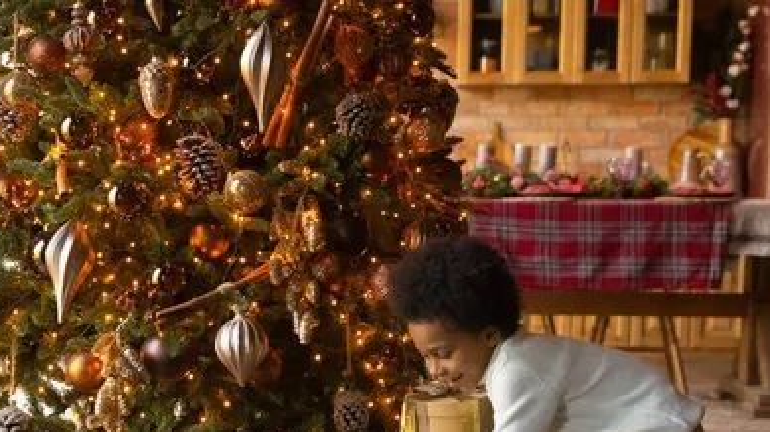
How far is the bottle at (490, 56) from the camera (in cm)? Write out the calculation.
Edges: (488, 36), (488, 74)
Physical size ≈ 20.3 cm
Apparent size = 74 - 36 = 38 px
Focal length ≈ 1680 px
Distance from the camera = focal length × physical size / apparent size = 1680 × 20.3 / 38 = 897.5 cm
